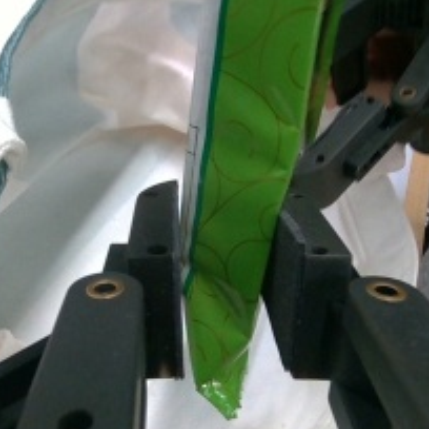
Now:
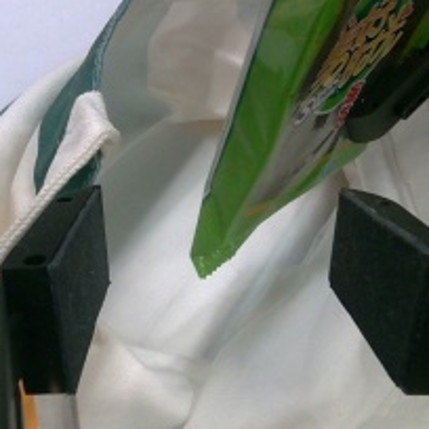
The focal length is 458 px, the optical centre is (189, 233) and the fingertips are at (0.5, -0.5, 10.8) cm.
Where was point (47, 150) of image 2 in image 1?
out of view
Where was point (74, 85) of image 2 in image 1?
out of view
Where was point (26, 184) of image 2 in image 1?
out of view
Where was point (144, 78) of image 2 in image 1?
[74, 83]
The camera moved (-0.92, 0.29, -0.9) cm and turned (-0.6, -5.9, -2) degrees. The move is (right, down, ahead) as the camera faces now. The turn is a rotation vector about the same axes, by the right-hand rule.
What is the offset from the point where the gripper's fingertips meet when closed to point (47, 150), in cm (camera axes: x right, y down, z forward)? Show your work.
In image 1: out of view, so can't triangulate
Depth: about 16.8 cm
Right of the camera = (x - centre x) * depth / focal length = (47 - 189) * 16.8 / 458 = -5.2 cm
Down from the camera = (y - centre y) * depth / focal length = (150 - 233) * 16.8 / 458 = -3.0 cm
Offset = (right, down, depth) - fingertips = (-5.2, -3.0, 16.8) - (0.5, -0.5, 10.8) = (-5.7, -2.5, 6.0) cm
Between the fingers? no
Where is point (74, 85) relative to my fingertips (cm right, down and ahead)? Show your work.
In image 1: out of view, so can't triangulate
Depth: about 16.6 cm
Right of the camera = (x - centre x) * depth / focal length = (74 - 189) * 16.6 / 458 = -4.2 cm
Down from the camera = (y - centre y) * depth / focal length = (85 - 233) * 16.6 / 458 = -5.4 cm
Offset = (right, down, depth) - fingertips = (-4.2, -5.4, 16.6) - (0.5, -0.5, 10.8) = (-4.7, -4.9, 5.8) cm
Between the fingers? no
